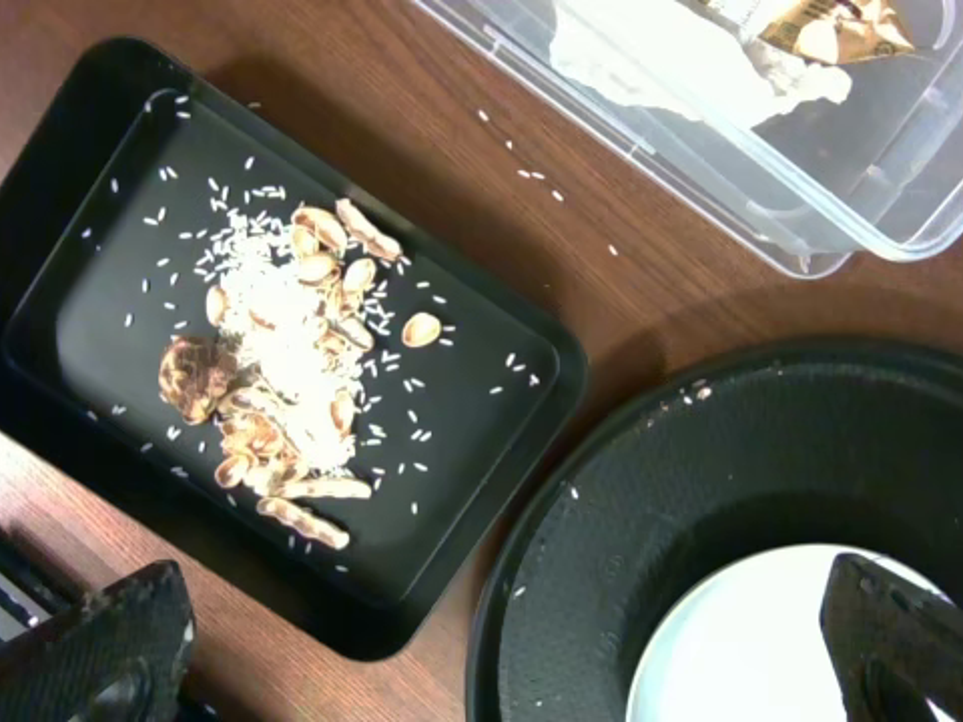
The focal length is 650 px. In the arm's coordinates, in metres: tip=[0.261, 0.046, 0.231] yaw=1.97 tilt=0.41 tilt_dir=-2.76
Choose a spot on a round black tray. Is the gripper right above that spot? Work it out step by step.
Round black tray: pixel (865, 444)
Where the gripper would land: (507, 409)
Offset right in the picture ~ 0.185 m
Offset up in the picture ~ -0.017 m
Picture right, in the arm's axes = (cos(yaw), sin(yaw)) = (cos(1.97), sin(1.97)) = (-0.389, 0.921)
Picture up, in the arm's axes = (-sin(yaw), cos(yaw)) = (-0.921, -0.389)
Move = offset right * picture right + offset up * picture up = 0.185 * (-0.389, 0.921) + (-0.017) * (-0.921, -0.389) = (-0.056, 0.177) m
Target = tip + move = (0.261, 0.046) + (-0.056, 0.177) = (0.205, 0.223) m
Distance to move = sqrt((-0.056)**2 + 0.177**2) = 0.186 m
Lined up (within 0.02 m)? 0.186 >= 0.02, so no
